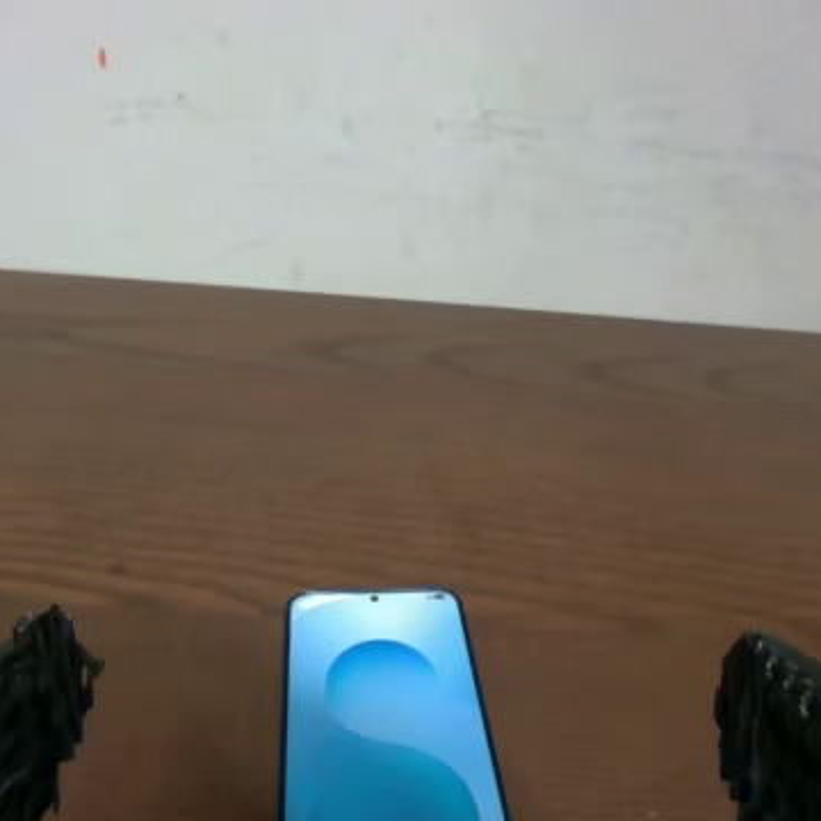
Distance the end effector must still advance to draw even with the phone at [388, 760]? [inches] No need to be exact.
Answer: About 4 inches
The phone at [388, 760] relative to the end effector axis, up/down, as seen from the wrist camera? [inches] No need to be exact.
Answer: 6 inches down
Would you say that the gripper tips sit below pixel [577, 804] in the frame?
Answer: No
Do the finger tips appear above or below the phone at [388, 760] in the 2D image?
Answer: Above
